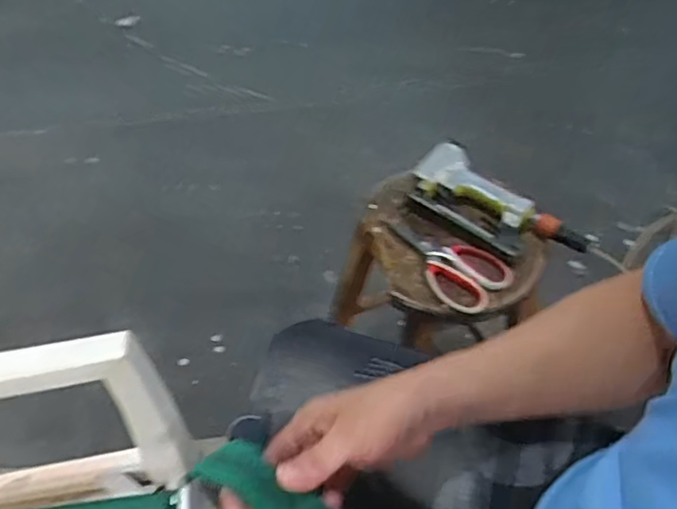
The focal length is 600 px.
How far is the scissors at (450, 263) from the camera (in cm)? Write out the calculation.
Edge pixels: (388, 228), (513, 270)
Real size across the view ≈ 17.2 cm
Size in pixels = √((513 − 388)² + (270 − 228)²) = 132 px
Depth = focal length × real size ÷ size in pixels = 600 × 17.2 ÷ 132 = 78.2 cm
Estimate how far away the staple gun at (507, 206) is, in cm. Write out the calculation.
Edge pixels: (435, 145), (583, 253)
Real size across the view ≈ 24.2 cm
Size in pixels = √((583 − 435)² + (253 − 145)²) = 183 px
Depth = focal length × real size ÷ size in pixels = 600 × 24.2 ÷ 183 = 79.3 cm
